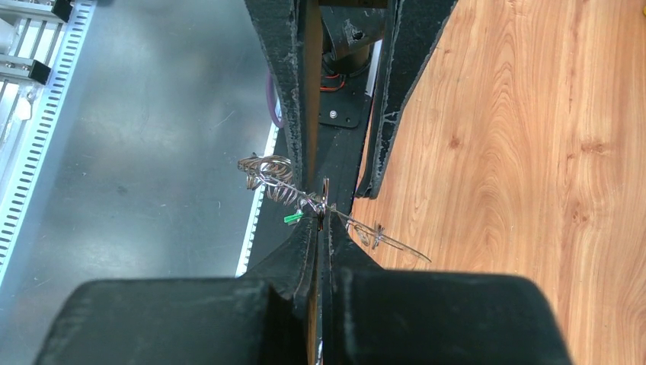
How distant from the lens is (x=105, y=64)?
0.51m

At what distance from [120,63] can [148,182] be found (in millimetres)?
200

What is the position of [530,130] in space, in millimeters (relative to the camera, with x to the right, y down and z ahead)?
(272, -65, 418)

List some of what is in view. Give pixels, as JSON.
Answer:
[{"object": "keyring", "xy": [278, 186]}, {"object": "tiny green key", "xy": [292, 217]}]

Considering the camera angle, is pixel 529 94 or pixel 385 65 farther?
pixel 529 94

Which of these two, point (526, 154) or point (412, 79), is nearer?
point (412, 79)

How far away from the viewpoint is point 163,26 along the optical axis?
50.5 centimetres

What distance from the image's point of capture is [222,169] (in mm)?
454

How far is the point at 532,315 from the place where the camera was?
0.104 ft

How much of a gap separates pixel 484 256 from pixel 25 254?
0.63 meters

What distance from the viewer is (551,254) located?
39.1 centimetres

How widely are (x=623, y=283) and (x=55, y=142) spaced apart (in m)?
0.79

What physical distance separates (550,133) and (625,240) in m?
0.15

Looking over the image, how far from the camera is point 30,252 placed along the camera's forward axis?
1.532 feet

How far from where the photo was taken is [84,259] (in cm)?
45.6

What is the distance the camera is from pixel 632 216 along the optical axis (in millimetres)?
388

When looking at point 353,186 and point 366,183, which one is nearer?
point 366,183

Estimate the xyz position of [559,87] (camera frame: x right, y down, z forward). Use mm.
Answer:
(314, -123, 423)
